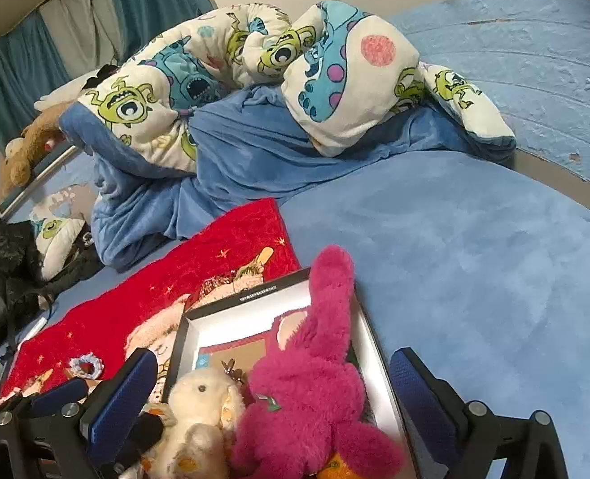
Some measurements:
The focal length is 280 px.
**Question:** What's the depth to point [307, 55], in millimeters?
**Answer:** Roughly 564 mm

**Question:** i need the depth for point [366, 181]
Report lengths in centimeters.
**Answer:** Roughly 55.0 cm

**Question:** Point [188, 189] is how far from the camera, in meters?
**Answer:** Roughly 0.674 m

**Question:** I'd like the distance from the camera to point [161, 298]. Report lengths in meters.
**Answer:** Roughly 0.448 m

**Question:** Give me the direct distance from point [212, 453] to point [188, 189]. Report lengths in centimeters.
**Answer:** Roughly 64.7 cm

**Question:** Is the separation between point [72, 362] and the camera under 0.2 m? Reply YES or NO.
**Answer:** NO

